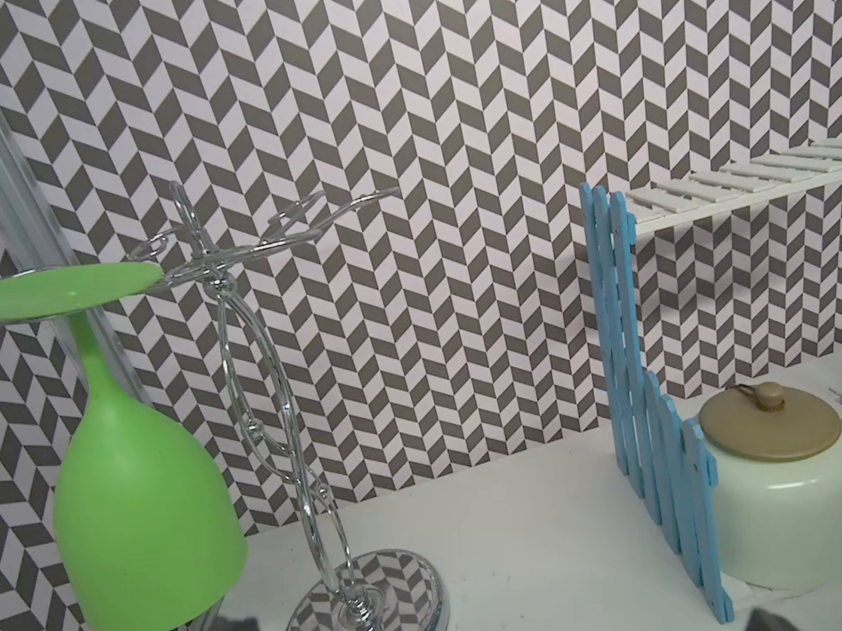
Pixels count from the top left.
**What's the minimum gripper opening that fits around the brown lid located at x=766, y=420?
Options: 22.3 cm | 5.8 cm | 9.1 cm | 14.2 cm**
5.8 cm

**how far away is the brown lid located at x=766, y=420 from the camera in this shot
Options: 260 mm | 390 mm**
390 mm

